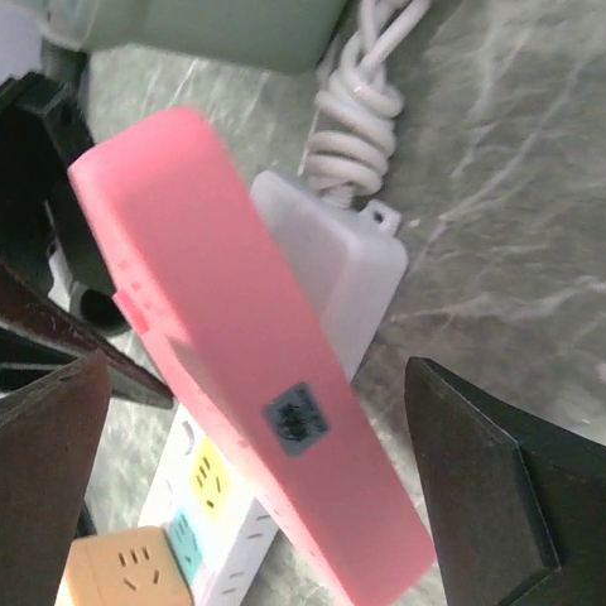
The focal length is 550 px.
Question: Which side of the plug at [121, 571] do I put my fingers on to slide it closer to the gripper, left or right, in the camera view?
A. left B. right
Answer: A

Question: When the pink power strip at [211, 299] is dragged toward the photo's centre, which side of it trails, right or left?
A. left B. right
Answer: A

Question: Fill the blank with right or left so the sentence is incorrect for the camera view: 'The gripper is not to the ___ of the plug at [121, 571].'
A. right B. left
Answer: A

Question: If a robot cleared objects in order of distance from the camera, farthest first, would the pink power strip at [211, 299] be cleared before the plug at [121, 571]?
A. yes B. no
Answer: B

